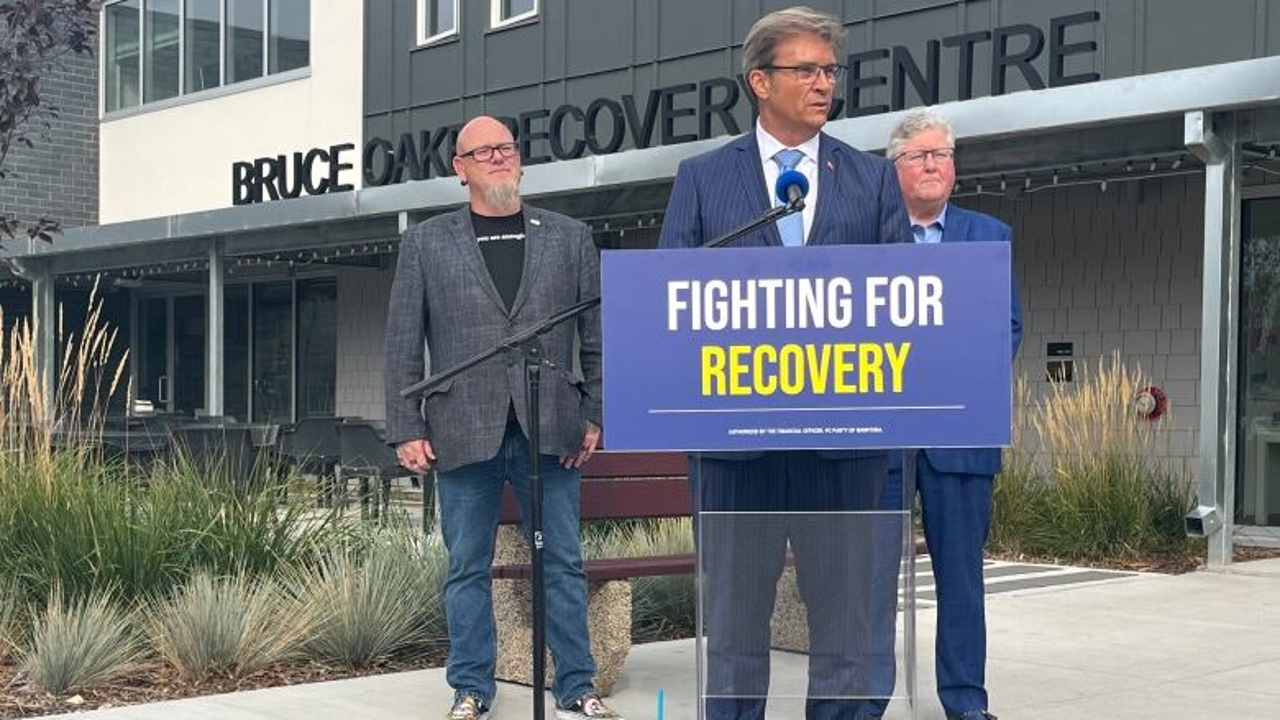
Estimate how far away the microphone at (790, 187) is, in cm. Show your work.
Opposite edges: (792, 169), (792, 208)
Real size across the view ≈ 8.8 cm
Size in the image = 208 - 169 = 39 px
Focal length ≈ 1720 px
Depth = focal length * real size / size in the image = 1720 * 8.8 / 39 = 388.1 cm
